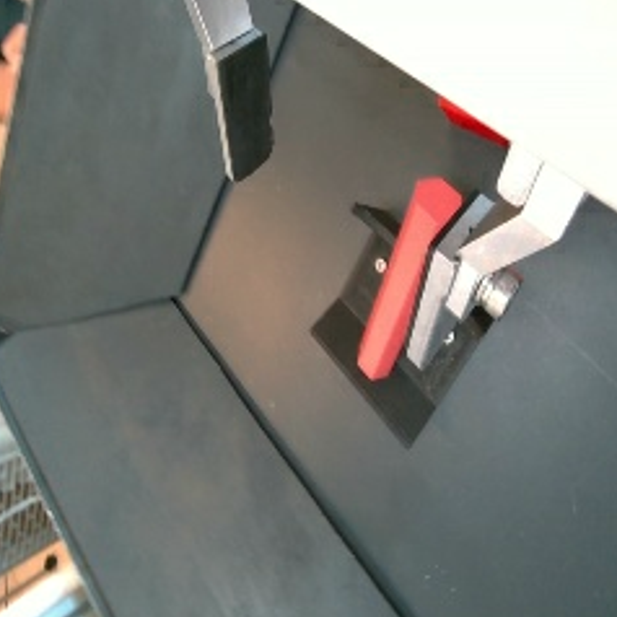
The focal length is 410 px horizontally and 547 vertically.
<question>Which is further into the scene, the spot at pixel (429, 602) or the spot at pixel (600, 535)?</question>
<answer>spot at pixel (429, 602)</answer>
<question>I'd like the distance from the camera to the spot at pixel (94, 410). Measure in mm.</question>
<answer>460</answer>
<question>Now determine: the spot at pixel (247, 317) or the spot at pixel (387, 156), which is farther from the camera?</question>
<answer>spot at pixel (247, 317)</answer>
<question>How far into the scene is the spot at pixel (180, 558), counting from the camera? Measure in mm.</question>
<answer>406</answer>
<question>Tell me how far into the scene the spot at pixel (364, 79) sits, measured from the camera. Measure in mm.</question>
<answer>378</answer>
<question>Between the spot at pixel (364, 79) and the spot at pixel (387, 156), how far is it? Measure in mm.</question>
<answer>60</answer>
